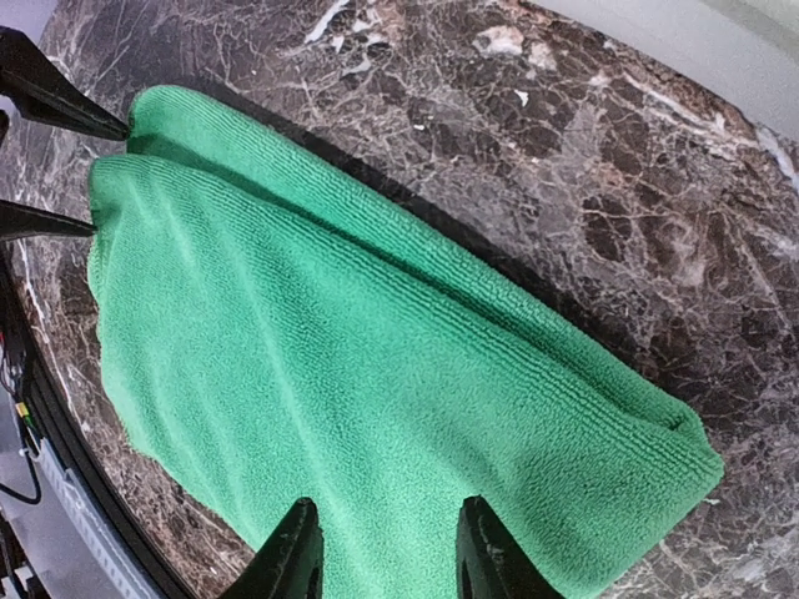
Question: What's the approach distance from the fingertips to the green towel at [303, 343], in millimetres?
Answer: 55 millimetres

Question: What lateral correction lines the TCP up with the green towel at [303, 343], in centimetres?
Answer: 2.8 centimetres left

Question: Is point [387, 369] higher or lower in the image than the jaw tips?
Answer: higher

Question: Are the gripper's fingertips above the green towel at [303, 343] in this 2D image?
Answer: no

